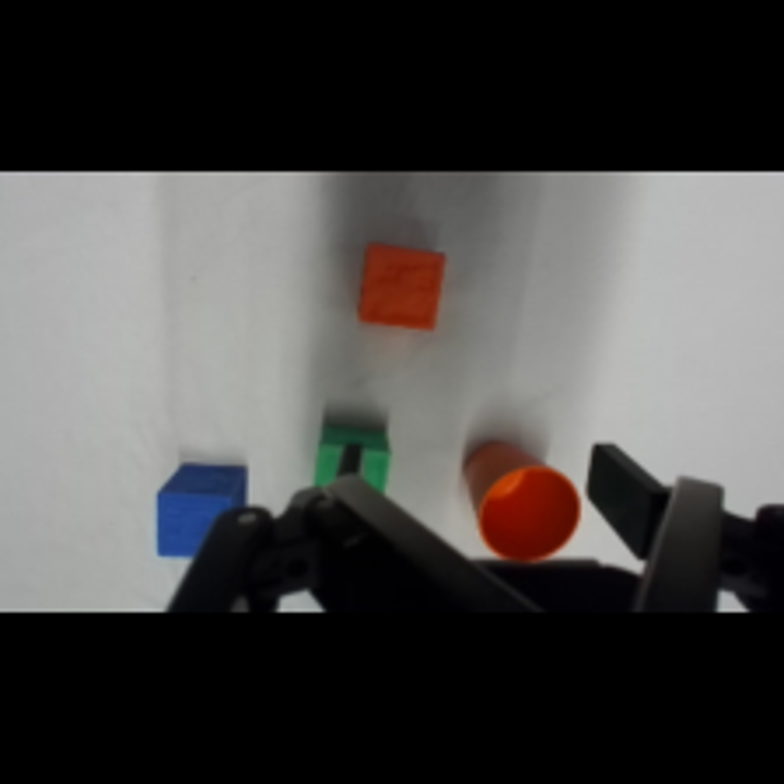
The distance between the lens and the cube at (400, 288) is 297 mm.
